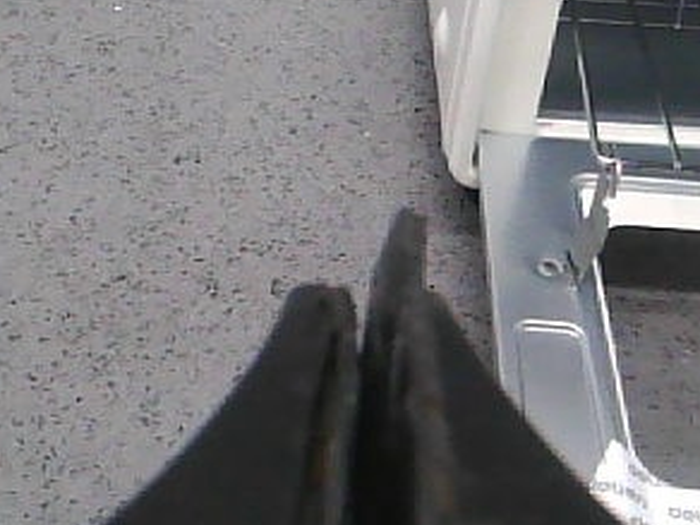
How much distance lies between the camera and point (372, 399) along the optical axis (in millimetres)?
114

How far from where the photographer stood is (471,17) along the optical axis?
1.123 feet

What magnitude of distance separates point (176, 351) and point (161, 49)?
0.498 ft

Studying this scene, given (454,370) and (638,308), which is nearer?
(454,370)

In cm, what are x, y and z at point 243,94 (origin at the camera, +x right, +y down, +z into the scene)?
(-4.0, -6.3, 43.7)

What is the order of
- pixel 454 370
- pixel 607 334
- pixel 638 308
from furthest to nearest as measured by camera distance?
pixel 638 308 > pixel 607 334 > pixel 454 370

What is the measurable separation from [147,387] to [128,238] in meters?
0.060

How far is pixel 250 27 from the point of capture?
46.8 centimetres

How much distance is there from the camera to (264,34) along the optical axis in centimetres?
46.5

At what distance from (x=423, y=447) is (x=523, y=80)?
0.910 ft

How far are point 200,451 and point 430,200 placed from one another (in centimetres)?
31.8

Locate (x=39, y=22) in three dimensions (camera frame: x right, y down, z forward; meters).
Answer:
(-0.123, -0.094, 0.460)

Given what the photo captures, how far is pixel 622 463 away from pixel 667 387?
0.230ft

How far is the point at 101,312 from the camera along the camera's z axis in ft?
1.173

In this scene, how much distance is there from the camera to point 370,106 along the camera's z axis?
437 millimetres

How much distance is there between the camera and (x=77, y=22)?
0.462 m

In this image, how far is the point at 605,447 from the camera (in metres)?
0.291

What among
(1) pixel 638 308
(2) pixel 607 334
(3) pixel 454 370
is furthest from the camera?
(1) pixel 638 308

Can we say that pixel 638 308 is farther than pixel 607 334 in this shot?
Yes

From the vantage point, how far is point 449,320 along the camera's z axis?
113 millimetres

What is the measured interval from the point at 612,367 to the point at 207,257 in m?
0.135

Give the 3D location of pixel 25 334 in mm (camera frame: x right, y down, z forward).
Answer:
(-94, 20, 350)
